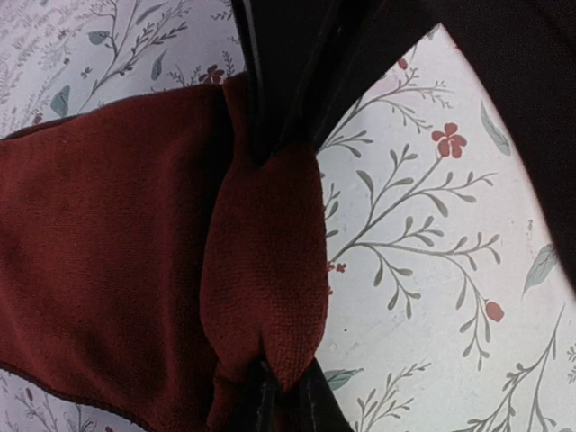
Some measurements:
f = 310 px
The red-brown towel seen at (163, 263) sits 60 millimeters from the gripper's fingertips.
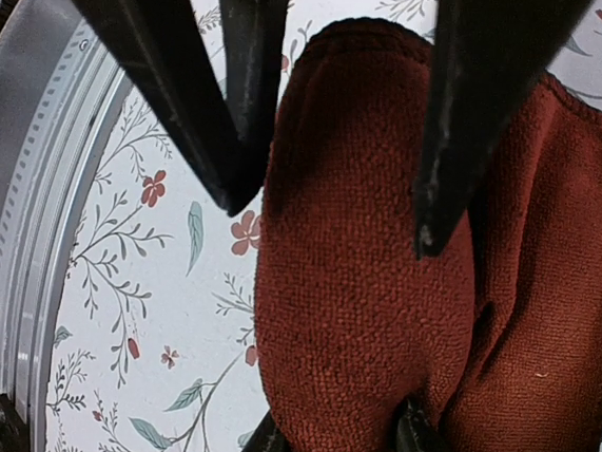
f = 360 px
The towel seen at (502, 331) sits 51 millimeters from the gripper's fingertips.
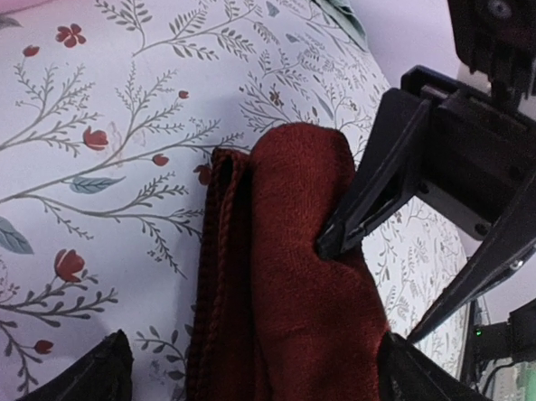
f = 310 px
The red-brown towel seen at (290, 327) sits 18 millimeters from the gripper's fingertips.
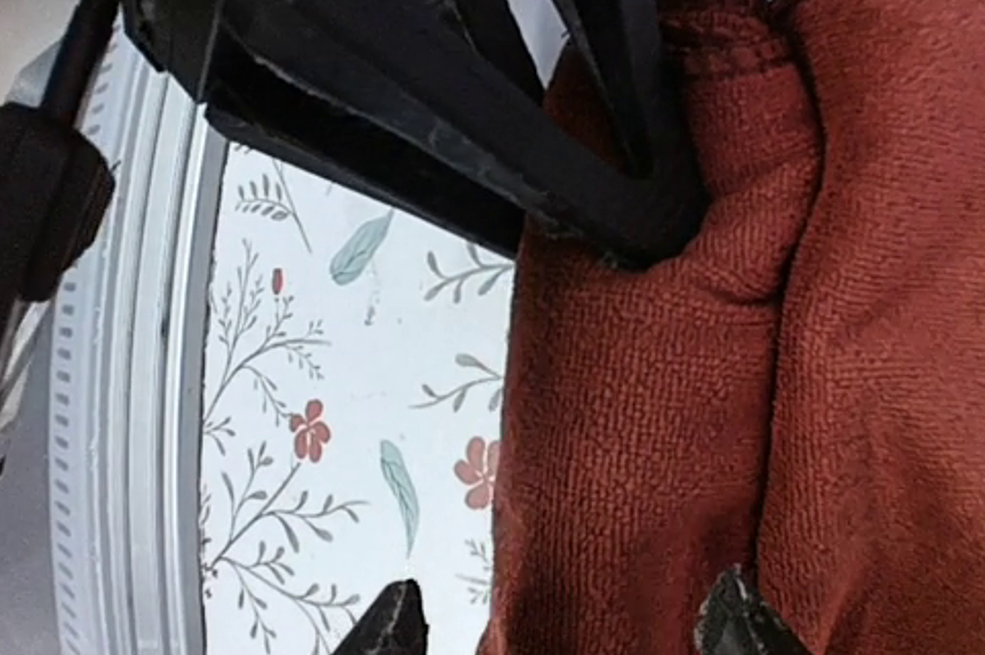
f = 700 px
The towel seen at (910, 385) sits 72 millimeters from the gripper's fingertips.
